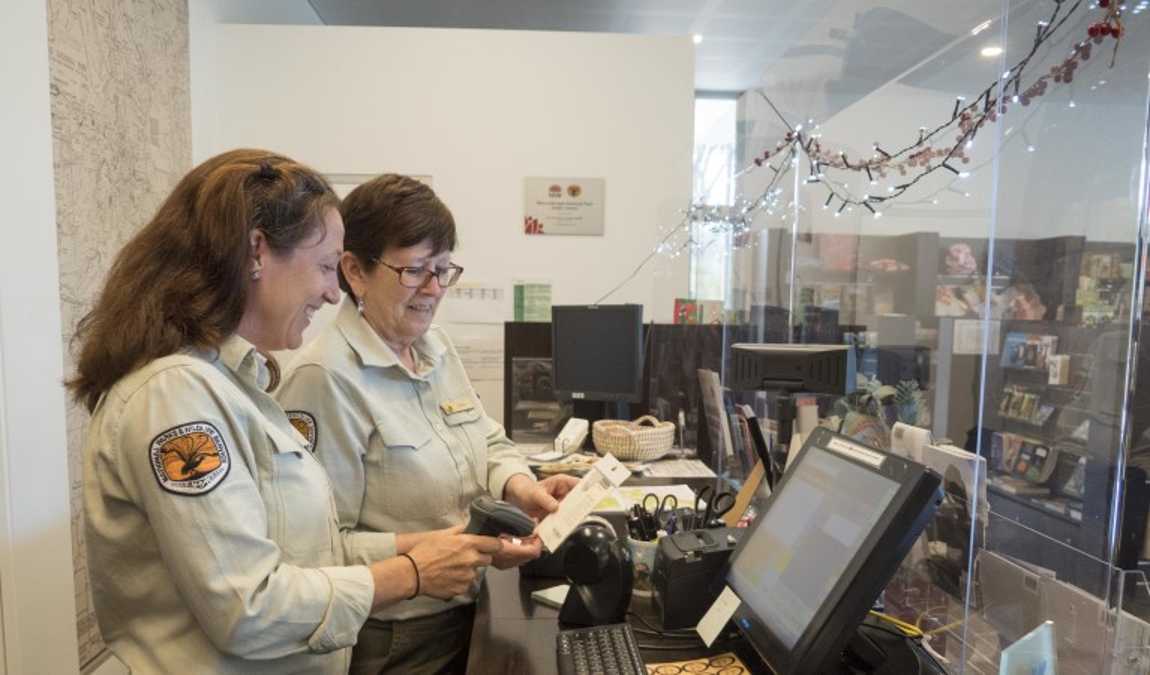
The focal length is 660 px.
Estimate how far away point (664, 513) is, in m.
1.376
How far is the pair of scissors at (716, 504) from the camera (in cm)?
139.2
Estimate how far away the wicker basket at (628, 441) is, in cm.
245.9
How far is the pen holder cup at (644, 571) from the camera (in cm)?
122.8
